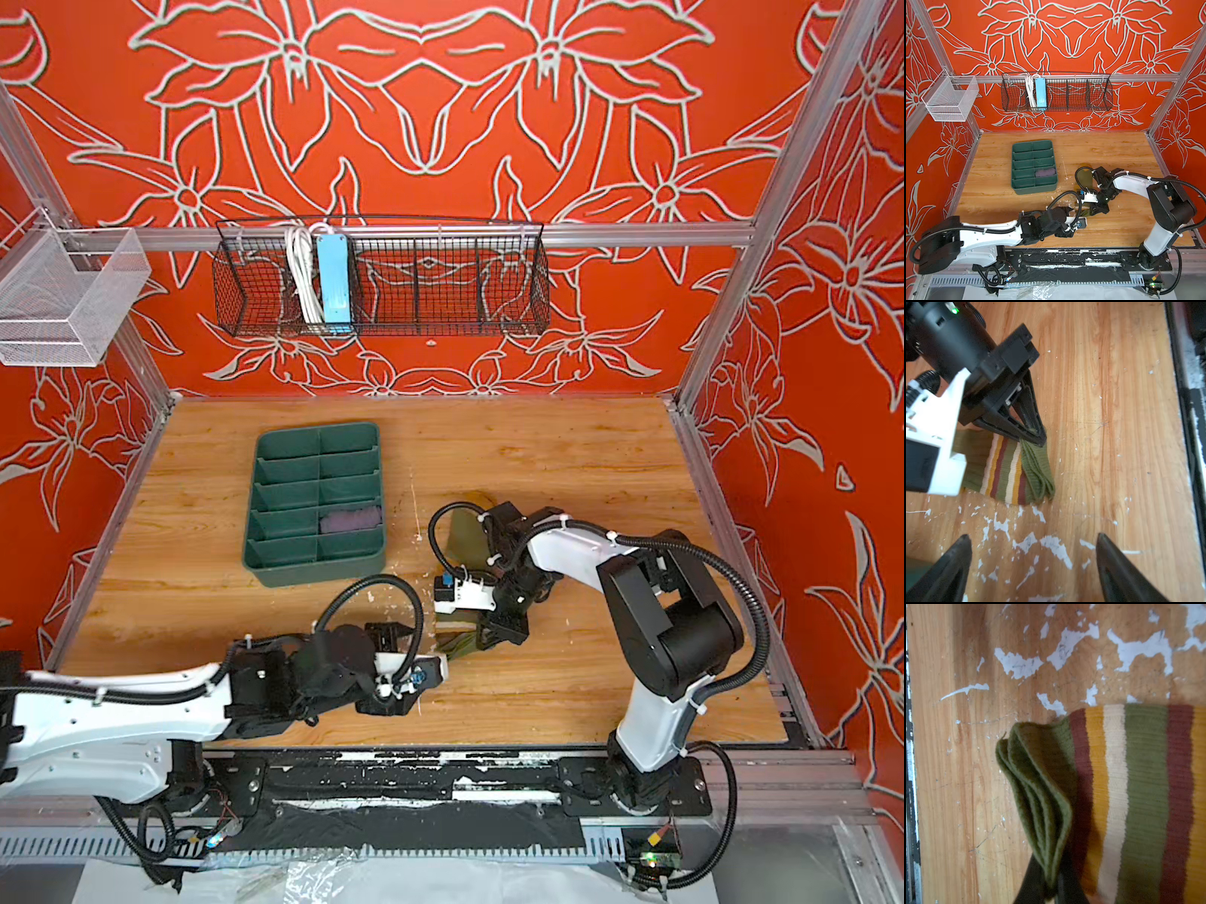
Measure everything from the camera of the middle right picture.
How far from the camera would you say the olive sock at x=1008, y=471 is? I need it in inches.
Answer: 8.8 inches
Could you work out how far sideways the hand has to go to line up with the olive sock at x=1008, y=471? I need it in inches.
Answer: 1.1 inches left
